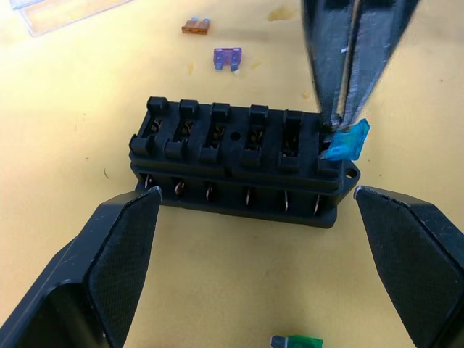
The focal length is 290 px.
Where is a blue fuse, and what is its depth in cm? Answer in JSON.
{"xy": [347, 141], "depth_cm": 10.1}
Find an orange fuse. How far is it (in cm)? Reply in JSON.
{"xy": [196, 27], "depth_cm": 21.6}
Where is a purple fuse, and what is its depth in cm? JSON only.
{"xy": [226, 59], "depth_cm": 19.2}
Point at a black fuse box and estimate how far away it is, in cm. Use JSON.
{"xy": [239, 155], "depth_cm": 12.1}
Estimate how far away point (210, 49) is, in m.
0.207
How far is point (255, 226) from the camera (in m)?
0.137
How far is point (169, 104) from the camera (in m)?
0.140
